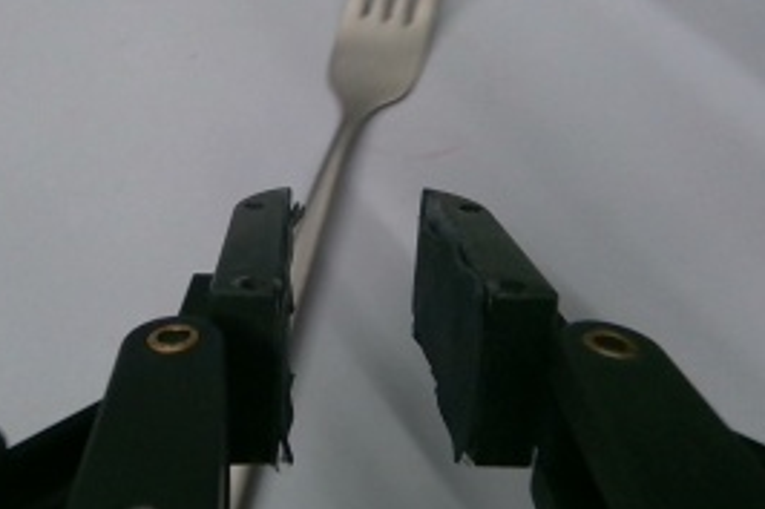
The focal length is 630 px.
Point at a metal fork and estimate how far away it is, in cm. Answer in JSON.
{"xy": [383, 35], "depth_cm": 16.4}
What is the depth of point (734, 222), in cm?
13.3
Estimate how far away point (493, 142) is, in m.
0.15
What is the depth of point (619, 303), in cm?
13.0
